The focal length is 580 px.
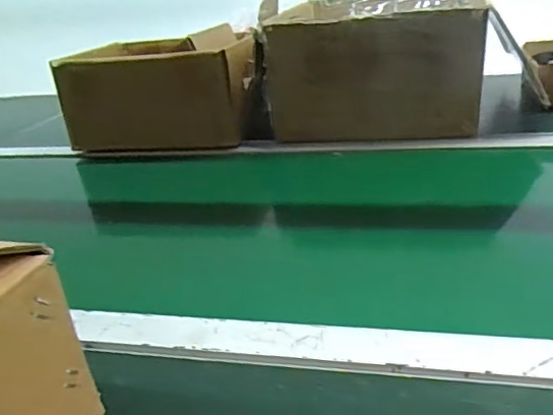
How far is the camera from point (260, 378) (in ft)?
1.340

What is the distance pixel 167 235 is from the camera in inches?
38.91

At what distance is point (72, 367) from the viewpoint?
0.355 m

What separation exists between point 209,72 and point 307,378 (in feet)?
1.740

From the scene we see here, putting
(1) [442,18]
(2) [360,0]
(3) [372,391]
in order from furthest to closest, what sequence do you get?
1. (2) [360,0]
2. (1) [442,18]
3. (3) [372,391]

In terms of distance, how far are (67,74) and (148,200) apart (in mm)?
245

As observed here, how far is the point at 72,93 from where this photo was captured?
0.889 meters

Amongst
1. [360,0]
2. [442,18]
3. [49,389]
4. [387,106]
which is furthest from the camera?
[360,0]

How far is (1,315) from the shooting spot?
0.303 m

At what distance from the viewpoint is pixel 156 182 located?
38.89 inches

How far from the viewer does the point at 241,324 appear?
18.23 inches

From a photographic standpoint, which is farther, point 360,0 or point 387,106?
point 360,0

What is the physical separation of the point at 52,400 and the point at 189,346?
0.403ft

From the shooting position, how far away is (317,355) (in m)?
0.412

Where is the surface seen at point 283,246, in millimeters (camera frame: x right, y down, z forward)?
(11, 63, 929)

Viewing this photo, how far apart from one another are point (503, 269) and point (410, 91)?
0.298 metres

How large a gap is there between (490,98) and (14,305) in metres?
1.019

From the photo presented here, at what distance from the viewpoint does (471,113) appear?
0.780 meters

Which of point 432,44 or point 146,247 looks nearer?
point 432,44

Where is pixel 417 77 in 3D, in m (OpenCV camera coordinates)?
(0.189, -0.174, 0.770)

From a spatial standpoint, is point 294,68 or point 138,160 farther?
point 138,160

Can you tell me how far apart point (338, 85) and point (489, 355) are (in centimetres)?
50.4

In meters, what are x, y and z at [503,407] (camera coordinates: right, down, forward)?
(0.140, 0.123, 0.351)
